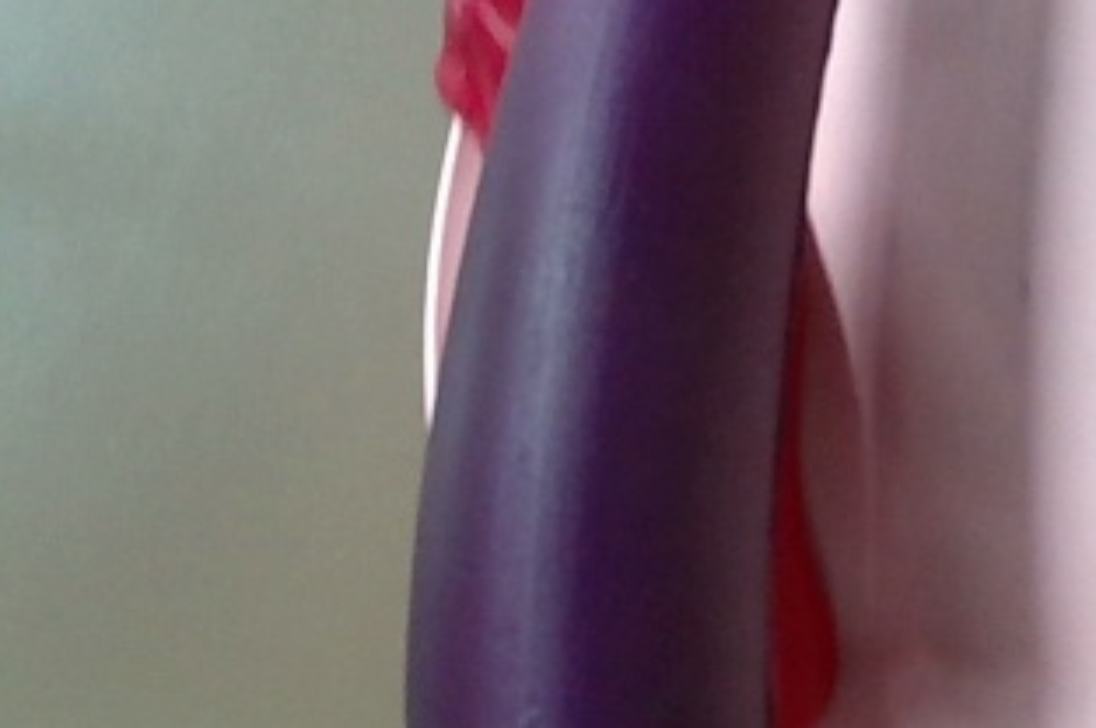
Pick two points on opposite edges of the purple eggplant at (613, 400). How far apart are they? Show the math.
Actual size ≈ 3.0 cm
Opposite edges: (443, 384), (774, 417)
Size in the image = √((774 − 443)² + (417 − 384)²) = 333 px
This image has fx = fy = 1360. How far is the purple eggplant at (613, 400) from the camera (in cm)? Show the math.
Distance = focal length × actual size ÷ size in the image = 1360 × 3.0 ÷ 333 = 12.3 cm
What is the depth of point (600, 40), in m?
0.123
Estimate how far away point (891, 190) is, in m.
0.206
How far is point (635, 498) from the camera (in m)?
0.116
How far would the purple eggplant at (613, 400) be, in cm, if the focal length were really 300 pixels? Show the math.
Distance = focal length × actual size ÷ size in the image = 300 × 3.0 ÷ 333 = 2.7 cm
